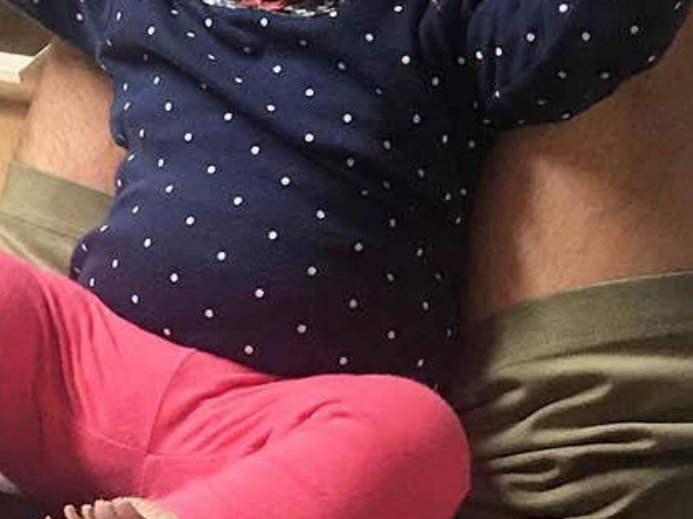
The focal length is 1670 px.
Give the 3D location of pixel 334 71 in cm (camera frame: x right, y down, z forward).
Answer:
(-1, -11, 97)

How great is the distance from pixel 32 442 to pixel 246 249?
0.54 ft

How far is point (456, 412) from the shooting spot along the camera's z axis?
0.93 m

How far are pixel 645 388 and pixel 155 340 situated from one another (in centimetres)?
27

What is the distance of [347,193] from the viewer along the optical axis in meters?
0.94

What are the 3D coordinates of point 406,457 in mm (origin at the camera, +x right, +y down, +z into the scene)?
(29, 97, 824)

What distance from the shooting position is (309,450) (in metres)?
0.83

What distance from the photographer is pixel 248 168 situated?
969mm

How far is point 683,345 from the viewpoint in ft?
2.86

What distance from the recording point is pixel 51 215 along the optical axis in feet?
3.54

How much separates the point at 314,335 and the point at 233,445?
77mm

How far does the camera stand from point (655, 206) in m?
0.89

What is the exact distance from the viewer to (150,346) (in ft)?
3.10

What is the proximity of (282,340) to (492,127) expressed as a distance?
17 cm

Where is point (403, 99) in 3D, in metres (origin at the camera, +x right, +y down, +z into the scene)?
(0.03, -0.09, 0.95)

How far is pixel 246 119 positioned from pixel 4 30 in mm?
1452

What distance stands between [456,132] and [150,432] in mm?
242

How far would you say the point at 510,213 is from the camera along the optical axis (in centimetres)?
93
